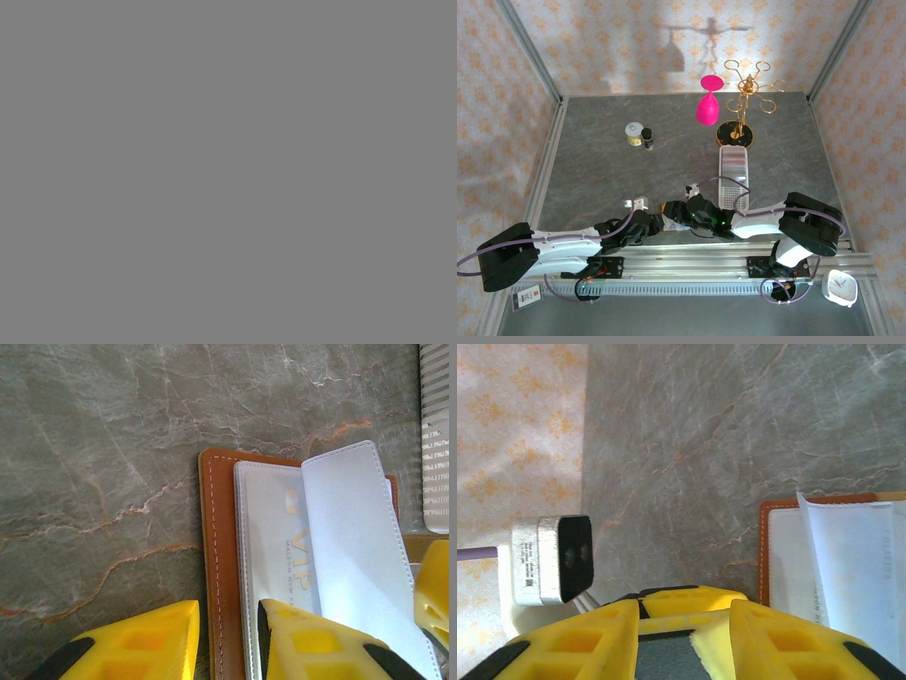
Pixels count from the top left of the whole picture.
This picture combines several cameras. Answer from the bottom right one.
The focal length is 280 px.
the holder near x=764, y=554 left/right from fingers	1.7 inches to the right.
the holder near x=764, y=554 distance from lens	5.8 inches.
